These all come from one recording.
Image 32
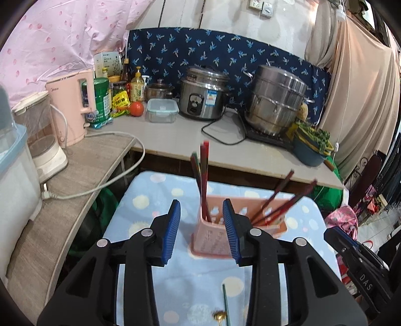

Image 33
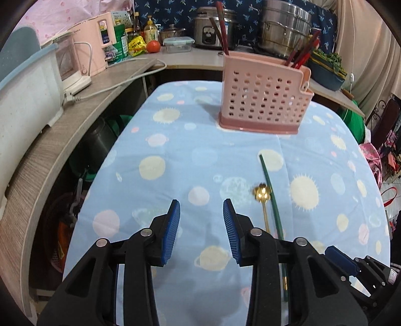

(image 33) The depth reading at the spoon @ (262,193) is 0.206 metres.
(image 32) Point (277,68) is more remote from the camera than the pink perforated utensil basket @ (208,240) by 0.281 metres.
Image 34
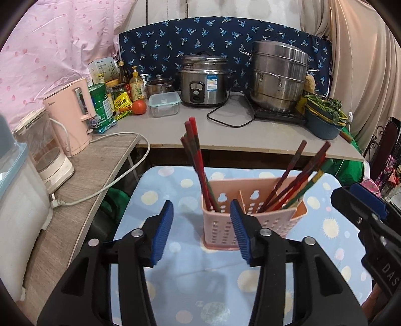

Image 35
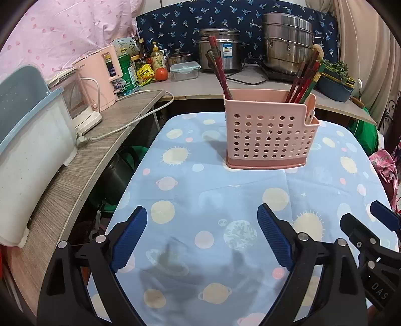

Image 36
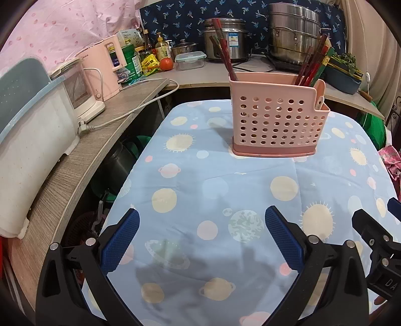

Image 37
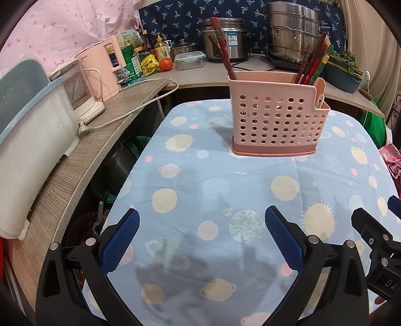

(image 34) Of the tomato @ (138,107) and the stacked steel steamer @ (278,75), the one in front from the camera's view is the stacked steel steamer.
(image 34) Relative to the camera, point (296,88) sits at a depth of 0.519 metres.
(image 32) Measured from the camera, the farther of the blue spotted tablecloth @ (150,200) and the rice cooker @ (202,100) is the rice cooker.
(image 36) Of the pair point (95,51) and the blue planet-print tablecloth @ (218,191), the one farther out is point (95,51).
